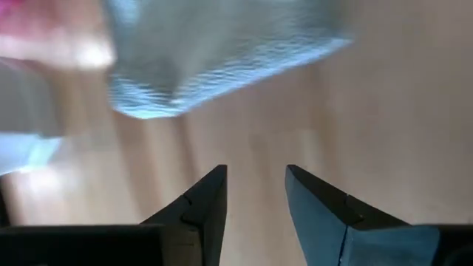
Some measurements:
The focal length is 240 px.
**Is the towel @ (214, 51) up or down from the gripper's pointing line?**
Move the gripper up.

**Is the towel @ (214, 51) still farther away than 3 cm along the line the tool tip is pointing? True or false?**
true

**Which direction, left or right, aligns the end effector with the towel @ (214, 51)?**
Pretty sure it's left.

